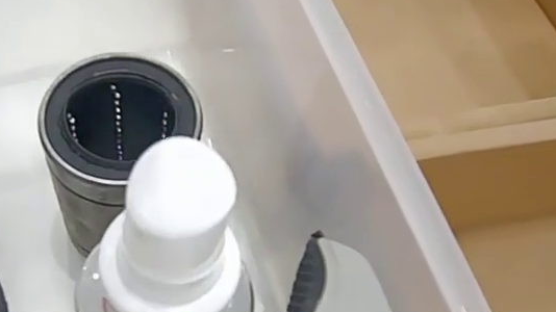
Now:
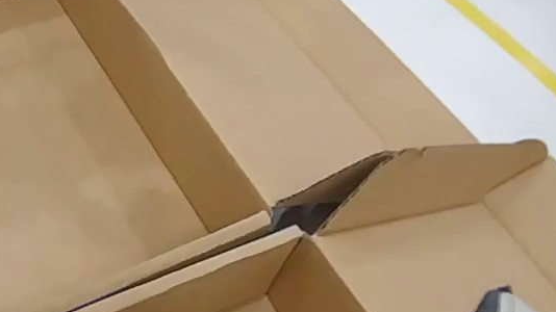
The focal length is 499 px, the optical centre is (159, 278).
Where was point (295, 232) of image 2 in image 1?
out of view
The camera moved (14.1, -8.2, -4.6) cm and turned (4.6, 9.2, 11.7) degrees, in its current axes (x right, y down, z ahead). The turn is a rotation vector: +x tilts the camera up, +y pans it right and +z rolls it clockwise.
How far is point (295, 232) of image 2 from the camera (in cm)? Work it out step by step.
Match in image 1: out of view, so can't triangulate
Depth by eye ≈ 25.9 cm
